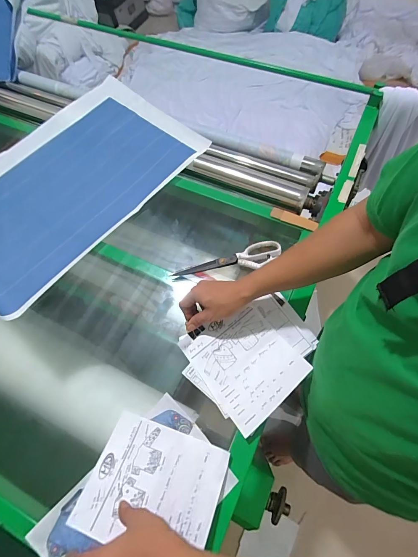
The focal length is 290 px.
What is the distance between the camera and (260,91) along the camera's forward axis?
1794 mm

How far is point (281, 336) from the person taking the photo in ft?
1.837

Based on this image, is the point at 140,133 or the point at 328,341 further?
the point at 140,133

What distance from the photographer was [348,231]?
415 millimetres

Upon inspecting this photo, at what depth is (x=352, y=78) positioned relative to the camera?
1.918m

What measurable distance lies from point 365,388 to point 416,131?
828 millimetres

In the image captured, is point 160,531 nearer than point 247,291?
Yes

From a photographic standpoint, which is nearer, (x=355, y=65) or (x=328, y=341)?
(x=328, y=341)

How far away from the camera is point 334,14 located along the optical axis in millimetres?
1951

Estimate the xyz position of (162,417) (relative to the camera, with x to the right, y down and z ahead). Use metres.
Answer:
(-0.079, 0.243, 0.540)

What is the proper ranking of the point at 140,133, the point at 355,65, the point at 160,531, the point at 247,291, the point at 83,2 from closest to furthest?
the point at 160,531 → the point at 247,291 → the point at 140,133 → the point at 83,2 → the point at 355,65

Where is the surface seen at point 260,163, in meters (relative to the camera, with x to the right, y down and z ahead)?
(0.160, -0.356, 0.868)

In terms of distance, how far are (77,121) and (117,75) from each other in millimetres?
1471

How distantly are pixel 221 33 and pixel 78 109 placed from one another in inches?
72.14

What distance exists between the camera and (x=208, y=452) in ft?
1.643

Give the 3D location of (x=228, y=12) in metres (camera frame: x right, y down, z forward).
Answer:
(0.141, -1.888, 1.956)

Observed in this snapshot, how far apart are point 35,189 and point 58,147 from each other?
154mm

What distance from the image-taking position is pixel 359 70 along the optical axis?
186.8cm

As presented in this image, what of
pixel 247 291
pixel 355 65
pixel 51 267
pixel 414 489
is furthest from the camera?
pixel 355 65

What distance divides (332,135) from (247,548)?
2077mm

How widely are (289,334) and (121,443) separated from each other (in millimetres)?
350

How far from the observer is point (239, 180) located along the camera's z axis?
0.744 meters

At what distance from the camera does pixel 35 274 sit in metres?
0.693
